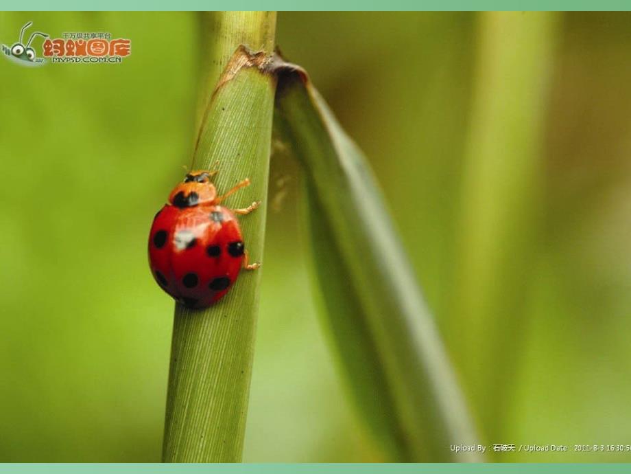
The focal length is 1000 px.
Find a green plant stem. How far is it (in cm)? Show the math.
Location: (234, 314)
Edges: (204, 461), (252, 12)
Span in pixels = √((252 - 204)² + (461 - 12)²) = 452 px
Real span ≈ 2.3 cm
Distance from the camera = focal length × real span / span in pixels = 1000 × 2.3 / 452 = 5.1 cm
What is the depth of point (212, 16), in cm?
5.1
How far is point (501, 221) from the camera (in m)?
0.067
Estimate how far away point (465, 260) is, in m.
0.067
